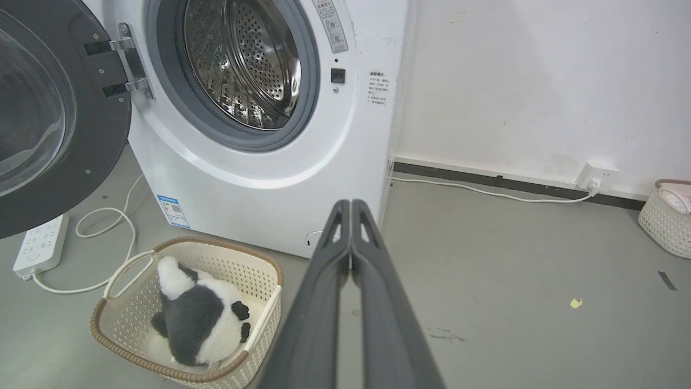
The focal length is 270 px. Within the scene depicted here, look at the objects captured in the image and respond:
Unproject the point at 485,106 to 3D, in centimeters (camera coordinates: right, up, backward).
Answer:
(46.0, 28.0, -85.9)

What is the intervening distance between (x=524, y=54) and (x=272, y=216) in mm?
836

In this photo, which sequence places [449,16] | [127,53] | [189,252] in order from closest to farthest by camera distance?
[127,53]
[189,252]
[449,16]

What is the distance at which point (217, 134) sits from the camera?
555mm

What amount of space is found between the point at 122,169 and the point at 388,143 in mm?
1186

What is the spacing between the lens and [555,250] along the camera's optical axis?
76.4cm

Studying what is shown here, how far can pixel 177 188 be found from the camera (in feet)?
2.166

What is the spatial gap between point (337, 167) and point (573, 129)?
0.833 metres

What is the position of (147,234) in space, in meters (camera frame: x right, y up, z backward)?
(-0.590, -0.127, -0.781)

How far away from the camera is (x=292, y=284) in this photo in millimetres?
646

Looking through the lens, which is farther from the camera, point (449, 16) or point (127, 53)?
point (449, 16)

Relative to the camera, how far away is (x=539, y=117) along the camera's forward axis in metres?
0.834

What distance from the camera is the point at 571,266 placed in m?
0.717

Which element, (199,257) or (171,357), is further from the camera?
(199,257)

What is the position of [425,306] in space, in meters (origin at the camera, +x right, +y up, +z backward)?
(0.192, -0.272, -0.627)

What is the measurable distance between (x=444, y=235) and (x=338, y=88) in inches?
22.89

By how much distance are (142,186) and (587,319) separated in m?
1.422

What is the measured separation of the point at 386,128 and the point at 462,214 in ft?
1.959

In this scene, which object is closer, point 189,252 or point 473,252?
point 189,252

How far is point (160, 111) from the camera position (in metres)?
0.557

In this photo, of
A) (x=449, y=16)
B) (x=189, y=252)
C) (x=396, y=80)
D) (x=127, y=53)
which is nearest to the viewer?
(x=396, y=80)

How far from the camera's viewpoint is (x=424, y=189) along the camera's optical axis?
3.279 feet

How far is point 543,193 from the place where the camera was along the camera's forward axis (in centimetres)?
96.4
